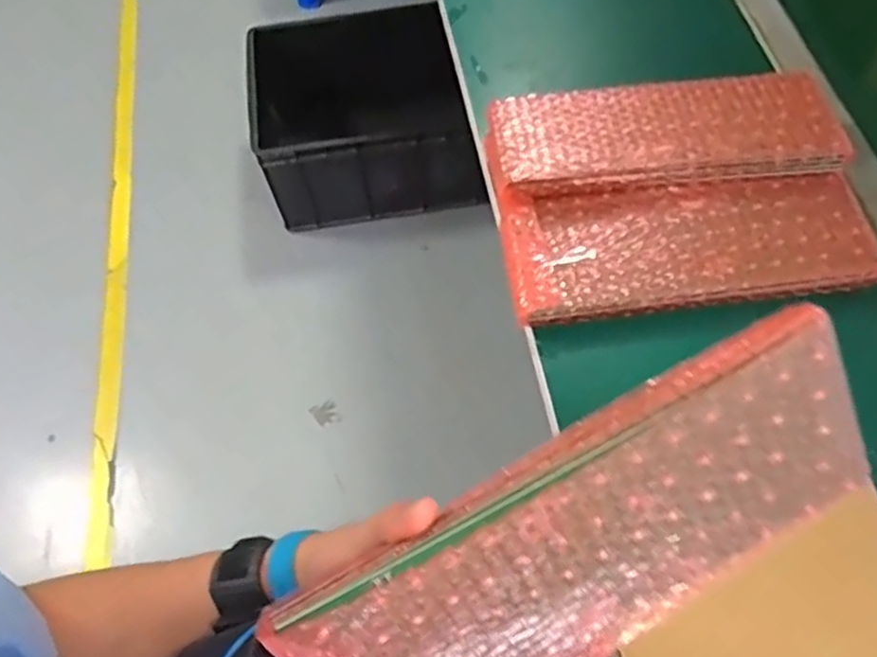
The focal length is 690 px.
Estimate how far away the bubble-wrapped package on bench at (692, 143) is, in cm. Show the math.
Endpoints: (496, 150), (839, 120)
Actual size ≈ 28.7 cm
Size in the image = √((839 − 496)² + (150 − 120)²) = 344 px
Distance from the camera = focal length × actual size ÷ size in the image = 690 × 28.7 ÷ 344 = 57.6 cm
